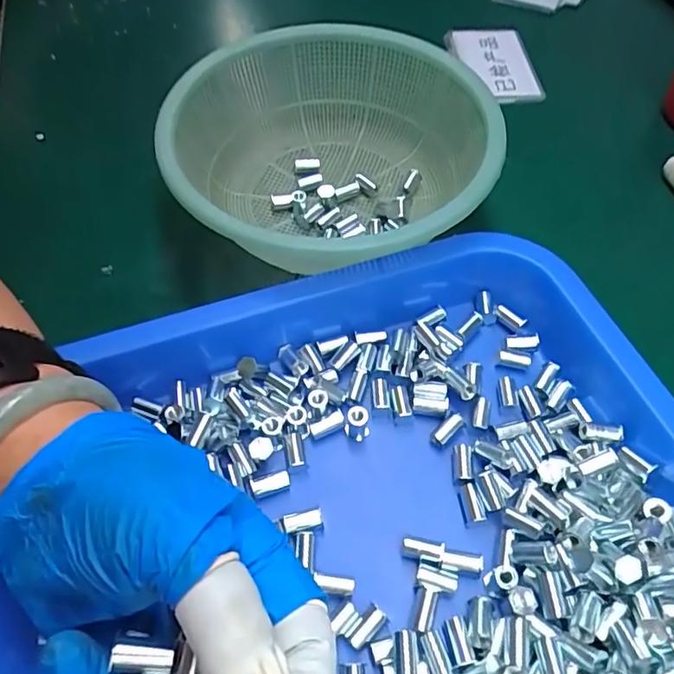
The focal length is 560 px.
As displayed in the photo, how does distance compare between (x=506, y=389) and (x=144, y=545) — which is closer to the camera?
(x=144, y=545)

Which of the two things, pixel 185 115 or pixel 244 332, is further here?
pixel 185 115

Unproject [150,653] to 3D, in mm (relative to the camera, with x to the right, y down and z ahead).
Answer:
(-51, 86, 153)

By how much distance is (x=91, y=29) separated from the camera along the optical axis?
494 millimetres

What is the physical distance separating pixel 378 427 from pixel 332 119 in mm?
245

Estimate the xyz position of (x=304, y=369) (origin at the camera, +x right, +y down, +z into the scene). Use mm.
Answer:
(-16, 16, 277)

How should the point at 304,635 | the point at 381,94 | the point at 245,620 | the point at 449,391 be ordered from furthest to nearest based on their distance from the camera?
the point at 381,94
the point at 449,391
the point at 304,635
the point at 245,620

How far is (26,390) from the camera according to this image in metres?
0.18

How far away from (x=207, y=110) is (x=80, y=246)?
648mm

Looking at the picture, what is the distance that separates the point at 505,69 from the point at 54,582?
0.46 metres

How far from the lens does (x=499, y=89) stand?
430mm

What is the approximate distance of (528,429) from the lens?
0.852 feet

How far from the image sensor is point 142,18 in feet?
1.53

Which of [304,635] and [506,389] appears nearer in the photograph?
[304,635]

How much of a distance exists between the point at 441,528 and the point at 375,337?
0.326ft

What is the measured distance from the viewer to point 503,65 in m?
0.45

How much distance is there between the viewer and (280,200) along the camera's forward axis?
347 mm

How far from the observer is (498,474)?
246 millimetres

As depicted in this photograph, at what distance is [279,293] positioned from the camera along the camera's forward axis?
0.27 metres

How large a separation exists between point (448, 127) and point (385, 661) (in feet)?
1.00

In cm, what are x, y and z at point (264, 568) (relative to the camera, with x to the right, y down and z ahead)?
(-2.1, 6.8, 16.5)

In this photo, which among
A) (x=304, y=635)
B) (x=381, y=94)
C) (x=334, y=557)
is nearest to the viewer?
(x=304, y=635)
